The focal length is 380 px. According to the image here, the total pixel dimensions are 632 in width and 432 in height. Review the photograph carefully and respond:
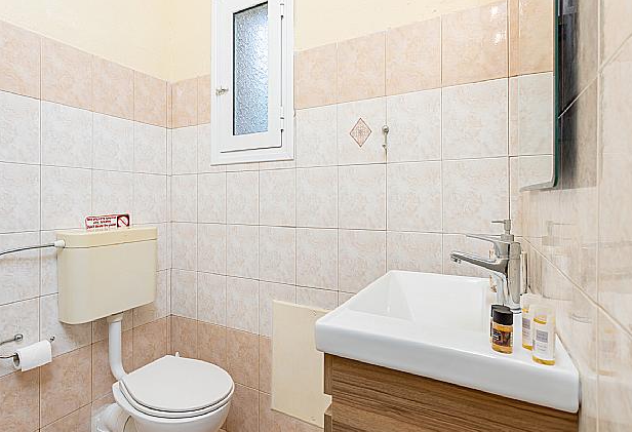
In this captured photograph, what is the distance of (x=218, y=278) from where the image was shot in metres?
1.92

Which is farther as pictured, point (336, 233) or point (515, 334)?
point (336, 233)

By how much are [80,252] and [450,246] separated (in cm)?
140

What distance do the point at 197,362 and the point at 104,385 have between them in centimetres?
45

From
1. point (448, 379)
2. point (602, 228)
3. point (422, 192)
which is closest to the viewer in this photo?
point (602, 228)

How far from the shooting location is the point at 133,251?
1662mm

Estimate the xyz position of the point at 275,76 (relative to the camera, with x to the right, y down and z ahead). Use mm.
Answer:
(-186, -638, 1725)

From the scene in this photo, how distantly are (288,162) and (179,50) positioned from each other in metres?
0.96

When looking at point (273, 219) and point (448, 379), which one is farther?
point (273, 219)

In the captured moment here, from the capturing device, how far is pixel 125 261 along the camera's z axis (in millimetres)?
1627

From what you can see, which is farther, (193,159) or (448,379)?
(193,159)

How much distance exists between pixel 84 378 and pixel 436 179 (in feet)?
5.50

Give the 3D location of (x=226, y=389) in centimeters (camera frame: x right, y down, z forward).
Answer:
(-35, 67, 149)

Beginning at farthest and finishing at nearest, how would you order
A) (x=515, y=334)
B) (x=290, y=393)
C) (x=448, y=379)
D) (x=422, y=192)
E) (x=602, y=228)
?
(x=290, y=393), (x=422, y=192), (x=515, y=334), (x=448, y=379), (x=602, y=228)

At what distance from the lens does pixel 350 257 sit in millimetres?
1567

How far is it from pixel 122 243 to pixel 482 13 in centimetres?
164

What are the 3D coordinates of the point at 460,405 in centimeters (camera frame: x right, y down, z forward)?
(24, 32, 66)

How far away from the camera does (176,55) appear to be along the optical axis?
2.03 m

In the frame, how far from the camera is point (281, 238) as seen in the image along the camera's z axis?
5.64ft

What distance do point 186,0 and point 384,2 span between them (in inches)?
44.7

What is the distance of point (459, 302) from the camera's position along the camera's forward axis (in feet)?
3.95

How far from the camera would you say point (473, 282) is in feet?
3.99

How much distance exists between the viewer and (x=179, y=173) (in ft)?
6.66
